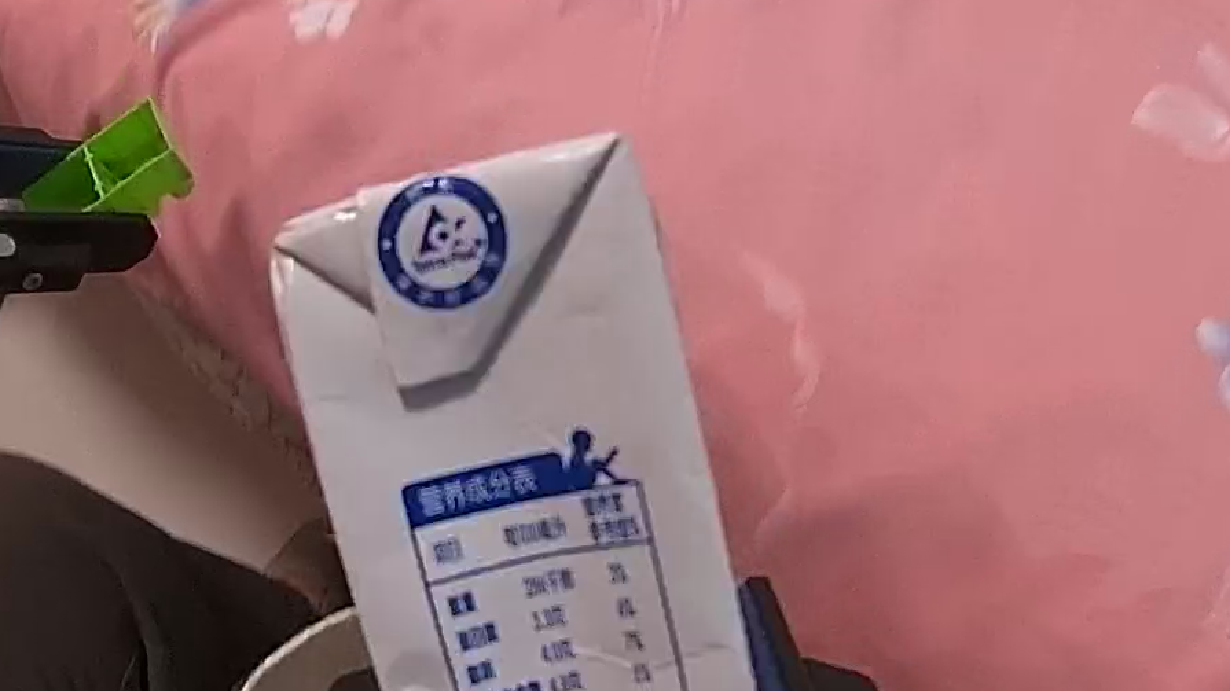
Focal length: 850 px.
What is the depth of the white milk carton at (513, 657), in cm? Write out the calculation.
Physical span: about 3.5 cm
Edges: (382, 688), (737, 607)
Apparent span = sqrt((737 - 382)^2 + (688 - 607)^2) = 364 px
Depth = focal length * physical span / apparent span = 850 * 3.5 / 364 = 8.2 cm
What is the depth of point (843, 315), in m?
0.24
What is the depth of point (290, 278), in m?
0.07
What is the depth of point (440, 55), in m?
0.29
